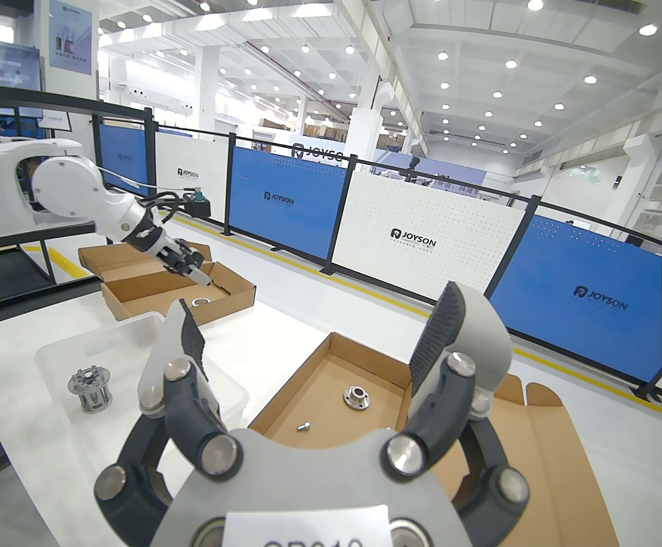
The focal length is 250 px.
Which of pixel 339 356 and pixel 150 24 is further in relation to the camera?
pixel 150 24

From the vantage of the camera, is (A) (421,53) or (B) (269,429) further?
(A) (421,53)

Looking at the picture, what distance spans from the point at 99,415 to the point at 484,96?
5.56m

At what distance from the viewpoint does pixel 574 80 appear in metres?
2.79

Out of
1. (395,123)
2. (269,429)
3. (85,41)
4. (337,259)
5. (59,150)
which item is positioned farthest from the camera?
(395,123)

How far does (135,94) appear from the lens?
442.4cm

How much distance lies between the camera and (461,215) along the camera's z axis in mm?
1297

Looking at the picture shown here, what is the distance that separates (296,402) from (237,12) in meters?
4.43

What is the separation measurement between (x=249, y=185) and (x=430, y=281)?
4.644 ft

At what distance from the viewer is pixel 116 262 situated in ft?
2.49

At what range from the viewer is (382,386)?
528 millimetres

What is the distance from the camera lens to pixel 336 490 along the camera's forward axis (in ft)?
0.17

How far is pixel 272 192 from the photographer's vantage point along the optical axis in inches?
69.67

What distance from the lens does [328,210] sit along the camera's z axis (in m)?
1.62

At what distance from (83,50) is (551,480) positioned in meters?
4.49

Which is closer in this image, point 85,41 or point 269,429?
point 269,429

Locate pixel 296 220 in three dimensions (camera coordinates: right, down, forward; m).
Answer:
(-0.193, -0.309, 1.747)

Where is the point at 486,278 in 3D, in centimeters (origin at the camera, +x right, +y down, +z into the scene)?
(88.5, 7.3, 132.7)

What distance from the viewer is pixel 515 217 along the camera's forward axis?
119.1cm

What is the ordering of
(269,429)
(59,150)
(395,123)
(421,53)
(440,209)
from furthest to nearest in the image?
(395,123) > (421,53) > (440,209) > (269,429) > (59,150)

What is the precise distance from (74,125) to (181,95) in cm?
253.9

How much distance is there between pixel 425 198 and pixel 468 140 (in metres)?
5.47

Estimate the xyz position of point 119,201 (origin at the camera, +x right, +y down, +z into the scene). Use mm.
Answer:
(-306, -95, 364)
